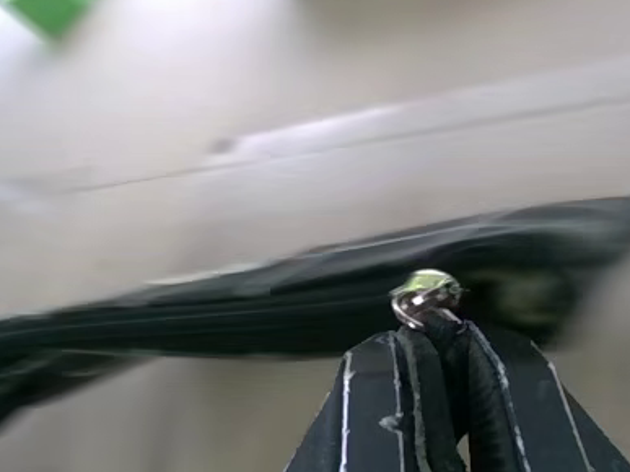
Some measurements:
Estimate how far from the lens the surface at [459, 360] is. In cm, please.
8.6 cm
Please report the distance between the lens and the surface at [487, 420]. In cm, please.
7.0 cm
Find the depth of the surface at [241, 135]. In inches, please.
13.3 in
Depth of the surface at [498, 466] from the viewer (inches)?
2.5 in
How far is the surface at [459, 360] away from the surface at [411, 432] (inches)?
0.9 in
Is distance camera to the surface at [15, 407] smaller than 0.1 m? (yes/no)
no
